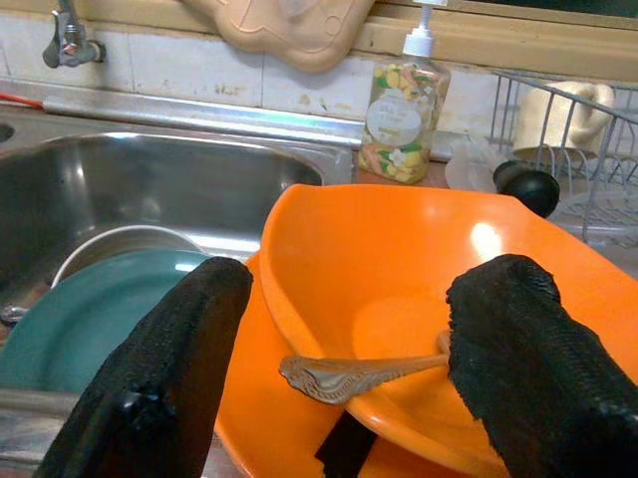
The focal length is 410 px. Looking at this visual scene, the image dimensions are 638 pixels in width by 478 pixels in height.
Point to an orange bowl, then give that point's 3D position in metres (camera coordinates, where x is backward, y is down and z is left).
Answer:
(419,298), at (-0.250, 0.039, -0.063)

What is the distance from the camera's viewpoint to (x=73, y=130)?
0.500m

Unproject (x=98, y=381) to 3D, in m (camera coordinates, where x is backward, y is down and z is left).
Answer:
(-0.063, 0.023, 0.034)

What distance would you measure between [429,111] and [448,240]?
8.18 inches

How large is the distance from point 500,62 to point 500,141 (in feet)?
0.334

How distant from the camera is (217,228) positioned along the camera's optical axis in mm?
542

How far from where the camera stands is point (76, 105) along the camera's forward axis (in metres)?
0.553

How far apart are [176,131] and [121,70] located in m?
0.143

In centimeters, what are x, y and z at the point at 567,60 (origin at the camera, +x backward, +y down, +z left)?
(-50.7, -22.3, -31.7)

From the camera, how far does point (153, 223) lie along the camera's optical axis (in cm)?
53.7

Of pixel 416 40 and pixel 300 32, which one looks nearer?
pixel 416 40

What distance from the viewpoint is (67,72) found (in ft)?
1.883

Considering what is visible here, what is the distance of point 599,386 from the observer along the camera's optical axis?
0.060m

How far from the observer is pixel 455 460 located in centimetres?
10.8

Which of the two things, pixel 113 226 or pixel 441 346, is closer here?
pixel 441 346

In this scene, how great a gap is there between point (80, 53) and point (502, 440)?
615 millimetres

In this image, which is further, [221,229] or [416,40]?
[221,229]

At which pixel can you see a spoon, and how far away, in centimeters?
(359, 374), 12.3 centimeters

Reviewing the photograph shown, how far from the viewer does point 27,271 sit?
450 millimetres
